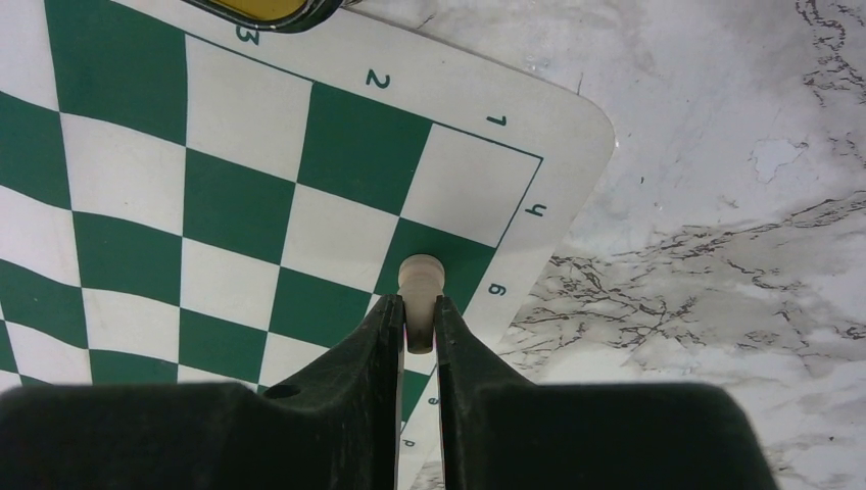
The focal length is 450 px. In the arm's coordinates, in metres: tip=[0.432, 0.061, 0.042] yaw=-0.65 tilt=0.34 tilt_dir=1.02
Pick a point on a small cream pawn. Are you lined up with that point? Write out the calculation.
Small cream pawn: at (422, 271)
Going straight down, the gripper lands at: (421, 286)
Gap right in the picture ≈ 0.001 m
Gap up in the picture ≈ 0.004 m
Picture right, in the arm's axes = (cos(yaw), sin(yaw)) = (cos(-0.65), sin(-0.65)) = (0.796, -0.605)
Picture up, in the arm's axes = (-sin(yaw), cos(yaw)) = (0.605, 0.796)
Move = gap right × picture right + gap up × picture up = 0.001 × (0.796, -0.605) + 0.004 × (0.605, 0.796) = (0.003, 0.003) m
Goal = tip + move = (0.432, 0.061) + (0.003, 0.003) = (0.435, 0.064) m
Distance to move = √(0.003² + 0.003²) = 0.004 m
Lined up (within 0.02 m)? 0.004 < 0.02, so yes
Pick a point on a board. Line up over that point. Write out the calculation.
Board: at (239, 163)
Going straight down, the gripper lands at: (421, 286)
Gap right in the picture ≈ -0.061 m
Gap up in the picture ≈ 0.042 m
Picture right, in the arm's axes = (cos(yaw), sin(yaw)) = (cos(-0.65), sin(-0.65)) = (0.796, -0.605)
Picture up, in the arm's axes = (-sin(yaw), cos(yaw)) = (0.605, 0.796)
Move = gap right × picture right + gap up × picture up = -0.061 × (0.796, -0.605) + 0.042 × (0.605, 0.796) = (-0.023, 0.070) m
Goal = tip + move = (0.432, 0.061) + (-0.023, 0.070) = (0.409, 0.131) m
Distance to move = √((-0.023)² + 0.070²) = 0.074 m
Already lined up (within 0.02 m)? 0.074 ≥ 0.02, so no
